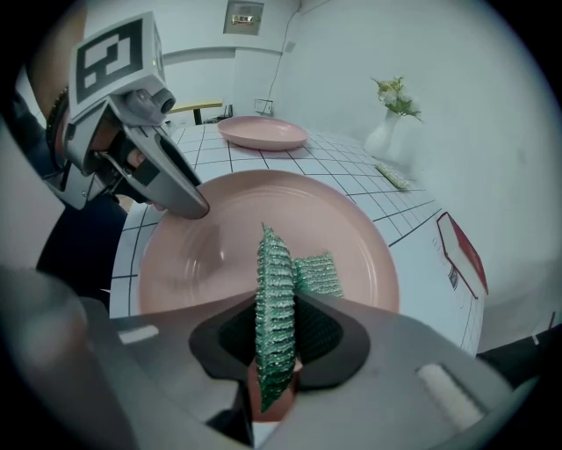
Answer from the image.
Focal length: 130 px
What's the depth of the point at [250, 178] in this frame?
16.6 centimetres

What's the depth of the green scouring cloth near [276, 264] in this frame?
7.9 centimetres

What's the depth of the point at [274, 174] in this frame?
17.4 centimetres

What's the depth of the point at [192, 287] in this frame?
10.1 centimetres

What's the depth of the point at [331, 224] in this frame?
16.9 centimetres

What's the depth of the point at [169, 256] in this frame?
9.9 centimetres

